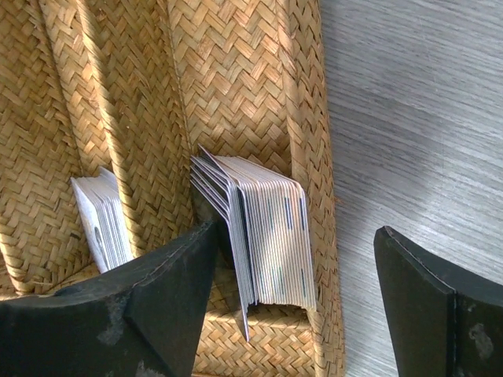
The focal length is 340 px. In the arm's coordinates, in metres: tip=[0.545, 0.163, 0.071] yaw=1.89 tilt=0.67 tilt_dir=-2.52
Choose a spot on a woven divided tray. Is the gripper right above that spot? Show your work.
Woven divided tray: pixel (112, 82)
Going straight down, the gripper lands at: (295, 228)
Offset right in the image: about -0.083 m
Offset up in the image: about 0.062 m
Image right, in the arm's axes = (cos(yaw), sin(yaw)) = (cos(1.89), sin(1.89)) = (-0.314, 0.949)
Image up, in the arm's axes = (-sin(yaw), cos(yaw)) = (-0.949, -0.314)
Move = offset right * image right + offset up * image up = -0.083 * (-0.314, 0.949) + 0.062 * (-0.949, -0.314) = (-0.033, -0.098) m
New position = tip + move = (0.545, 0.163) + (-0.033, -0.098) = (0.512, 0.065) m
Length of the move = sqrt((-0.033)^2 + (-0.098)^2) = 0.103 m
Lined up (within 0.02 m)? 0.103 >= 0.02, so no
